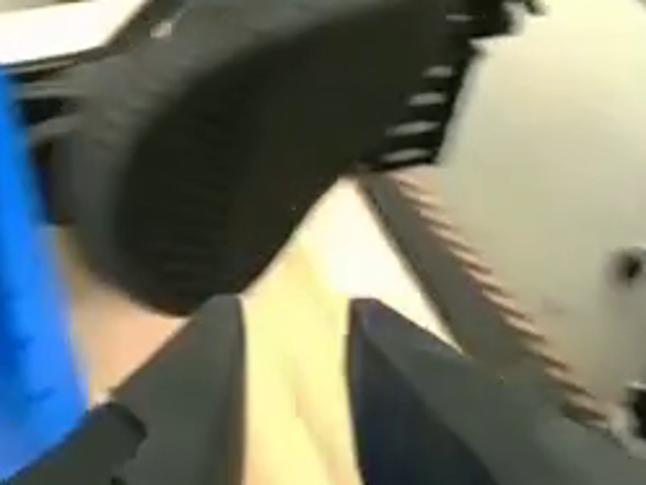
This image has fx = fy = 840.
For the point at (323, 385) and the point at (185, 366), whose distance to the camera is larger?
Of the pair the point at (323, 385) and the point at (185, 366), the one farther out is the point at (323, 385).
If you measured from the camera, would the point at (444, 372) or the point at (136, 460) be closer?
Between the point at (444, 372) and the point at (136, 460), the one more in the foreground is the point at (136, 460).
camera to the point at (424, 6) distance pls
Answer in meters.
The distance from the camera to the point at (424, 6) is 0.384 meters.
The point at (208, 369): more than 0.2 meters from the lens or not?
No
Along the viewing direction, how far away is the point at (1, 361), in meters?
Looking through the camera, the point at (1, 361) is about 0.629 meters away.
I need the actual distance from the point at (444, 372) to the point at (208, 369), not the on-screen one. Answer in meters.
The Euclidean distance from the point at (444, 372) to the point at (208, 369) measures 0.023 meters.
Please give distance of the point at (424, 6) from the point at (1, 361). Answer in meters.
In the real scene, the point at (424, 6) and the point at (1, 361) are separated by 0.431 meters, point to point.
